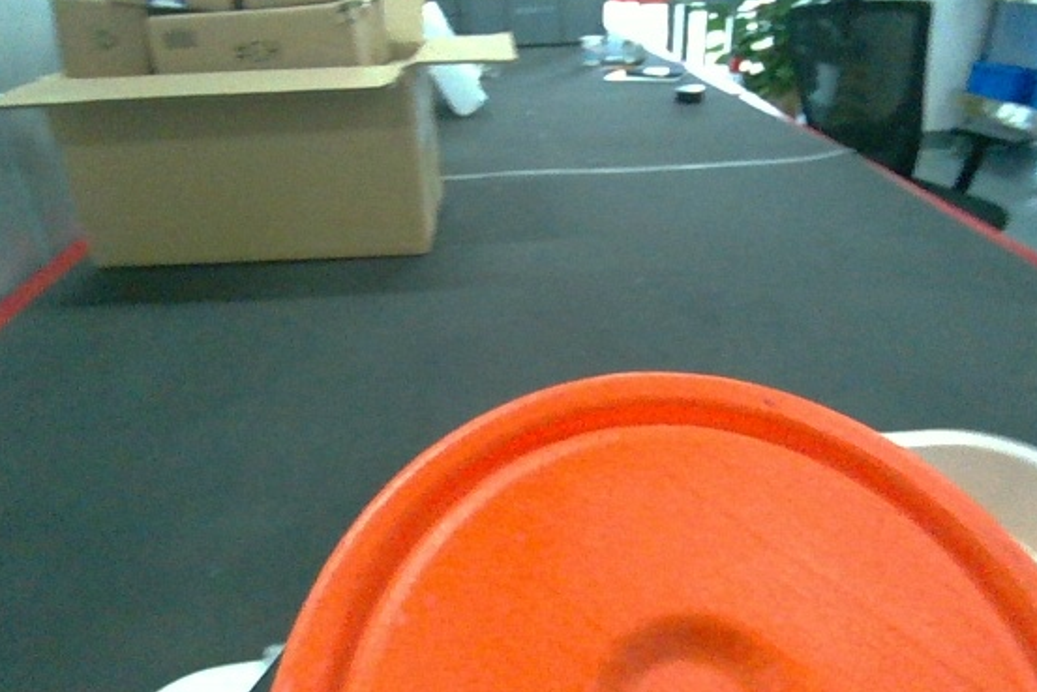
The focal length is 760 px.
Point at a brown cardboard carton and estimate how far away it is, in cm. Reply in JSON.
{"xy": [100, 32], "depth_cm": 92.7}
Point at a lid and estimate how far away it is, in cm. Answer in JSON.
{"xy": [550, 640], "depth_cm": 7.5}
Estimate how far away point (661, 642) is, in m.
0.07
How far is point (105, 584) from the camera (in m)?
0.53
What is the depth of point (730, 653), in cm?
7.4
